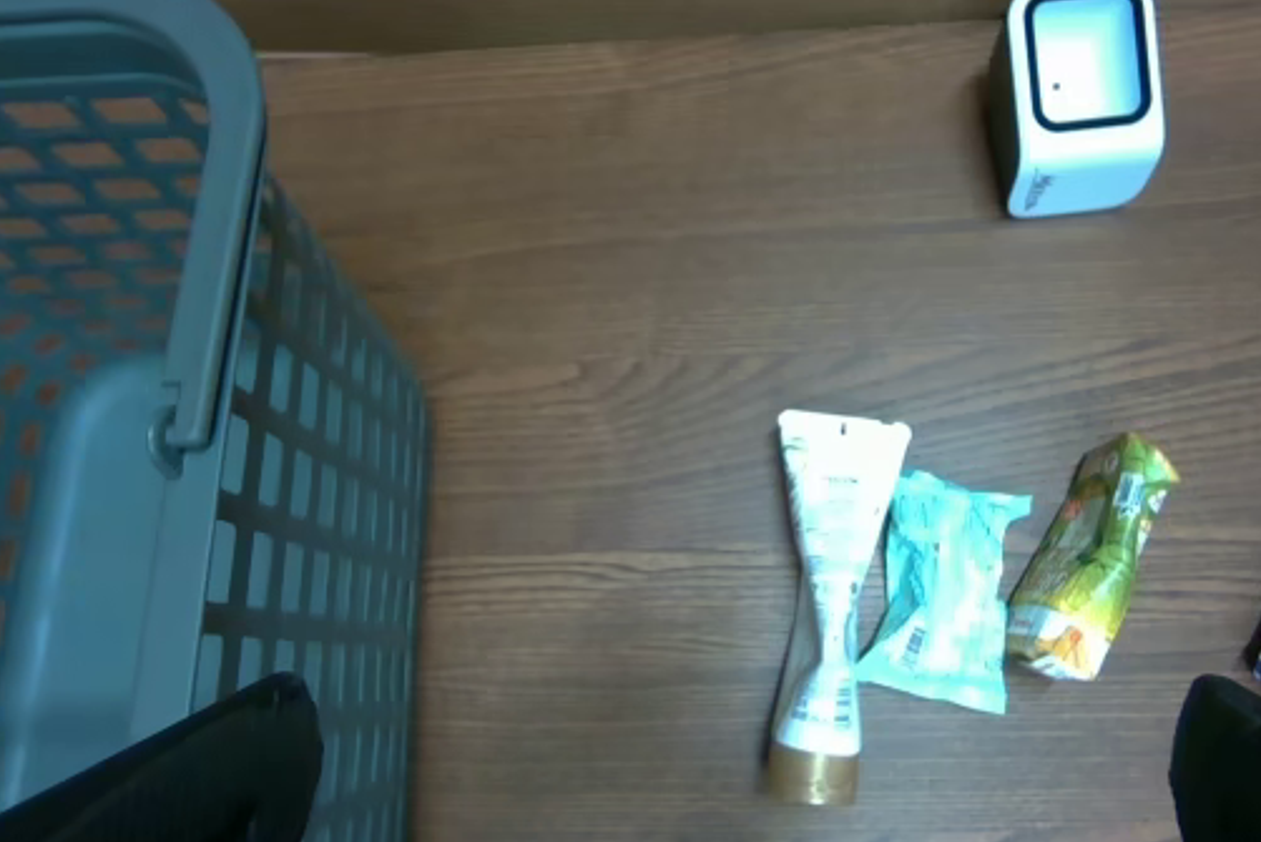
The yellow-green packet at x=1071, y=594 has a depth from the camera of 424 millimeters.
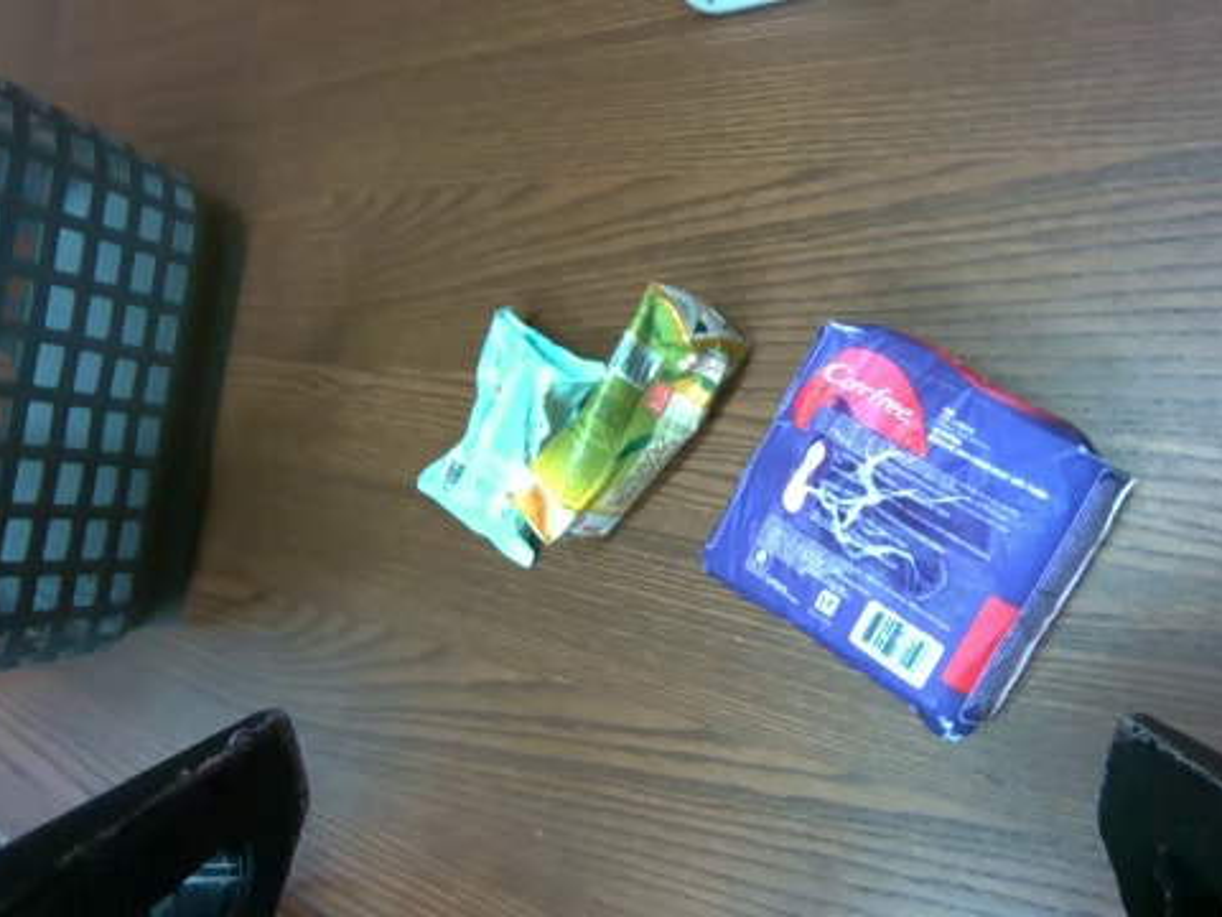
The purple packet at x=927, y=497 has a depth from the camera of 313 millimeters.
